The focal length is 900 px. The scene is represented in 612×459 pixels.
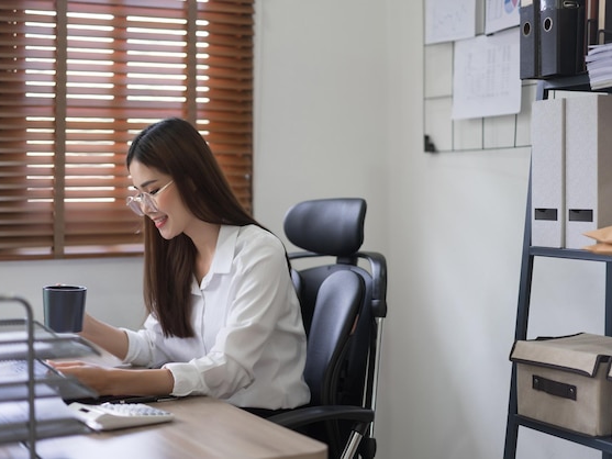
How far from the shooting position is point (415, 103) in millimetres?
3324

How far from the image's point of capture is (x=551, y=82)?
7.42ft

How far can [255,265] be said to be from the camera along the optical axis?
2.15 m

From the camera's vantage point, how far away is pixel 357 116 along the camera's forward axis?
3429 mm

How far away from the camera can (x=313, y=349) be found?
2287 mm

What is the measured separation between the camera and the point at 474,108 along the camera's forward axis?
9.89ft

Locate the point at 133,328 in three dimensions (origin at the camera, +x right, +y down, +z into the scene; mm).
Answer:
(-587, 338, 3046)

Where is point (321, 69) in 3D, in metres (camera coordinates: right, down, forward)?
(0.06, -0.60, 3.37)

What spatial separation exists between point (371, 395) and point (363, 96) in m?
1.51

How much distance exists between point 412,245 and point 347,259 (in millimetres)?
963

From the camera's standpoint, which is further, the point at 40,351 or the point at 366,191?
the point at 366,191

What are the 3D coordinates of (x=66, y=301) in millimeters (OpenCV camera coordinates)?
(-494, 149, 1848)

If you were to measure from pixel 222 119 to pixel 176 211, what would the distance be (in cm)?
102

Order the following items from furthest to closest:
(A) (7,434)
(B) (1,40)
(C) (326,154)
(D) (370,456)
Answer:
(C) (326,154)
(B) (1,40)
(D) (370,456)
(A) (7,434)

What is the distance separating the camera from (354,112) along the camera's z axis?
135 inches

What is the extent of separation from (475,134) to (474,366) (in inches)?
30.9

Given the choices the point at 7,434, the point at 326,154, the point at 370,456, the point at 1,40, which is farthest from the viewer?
the point at 326,154

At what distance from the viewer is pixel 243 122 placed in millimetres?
3229

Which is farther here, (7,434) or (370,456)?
(370,456)

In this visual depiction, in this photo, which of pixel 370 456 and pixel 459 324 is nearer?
pixel 370 456

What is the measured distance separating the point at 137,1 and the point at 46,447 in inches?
76.6

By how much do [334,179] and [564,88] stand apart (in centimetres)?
125

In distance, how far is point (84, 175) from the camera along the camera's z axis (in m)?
2.96
